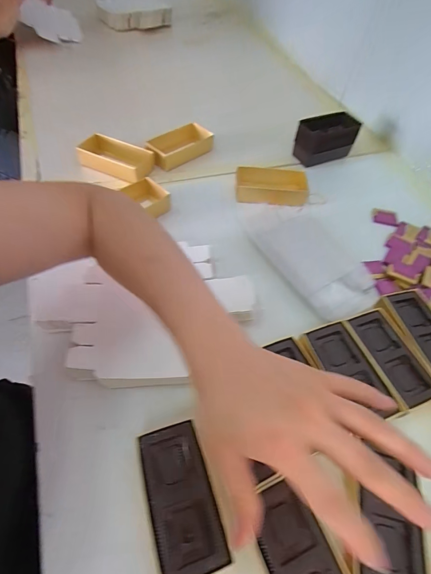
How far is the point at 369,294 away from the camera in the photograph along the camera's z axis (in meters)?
0.423

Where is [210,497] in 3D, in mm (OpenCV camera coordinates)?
(-4, 176, 265)

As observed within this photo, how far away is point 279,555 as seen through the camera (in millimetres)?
249

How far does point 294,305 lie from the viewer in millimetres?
396

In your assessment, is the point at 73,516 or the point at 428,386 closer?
the point at 73,516

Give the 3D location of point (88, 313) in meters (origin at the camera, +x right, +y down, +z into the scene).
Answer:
(-0.140, 0.030, 0.361)

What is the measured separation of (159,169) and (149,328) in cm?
31.8

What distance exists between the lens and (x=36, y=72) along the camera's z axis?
0.901 m

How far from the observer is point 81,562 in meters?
0.256

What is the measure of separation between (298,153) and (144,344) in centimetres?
48.1

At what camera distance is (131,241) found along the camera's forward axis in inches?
10.85

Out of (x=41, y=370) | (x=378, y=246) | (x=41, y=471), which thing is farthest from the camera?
(x=378, y=246)

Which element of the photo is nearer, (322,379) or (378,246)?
(322,379)

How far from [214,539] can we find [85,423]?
0.523ft

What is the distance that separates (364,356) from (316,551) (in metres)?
0.193

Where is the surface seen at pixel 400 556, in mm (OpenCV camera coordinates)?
(151, 221, 255)

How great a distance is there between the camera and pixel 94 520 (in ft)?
0.891

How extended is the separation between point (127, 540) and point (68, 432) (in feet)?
0.364

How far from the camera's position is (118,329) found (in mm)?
366

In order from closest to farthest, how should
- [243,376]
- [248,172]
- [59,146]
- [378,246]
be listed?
[243,376] < [378,246] < [248,172] < [59,146]

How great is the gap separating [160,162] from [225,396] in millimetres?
473

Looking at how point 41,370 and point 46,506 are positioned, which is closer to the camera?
point 46,506

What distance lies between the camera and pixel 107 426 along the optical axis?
0.319 m
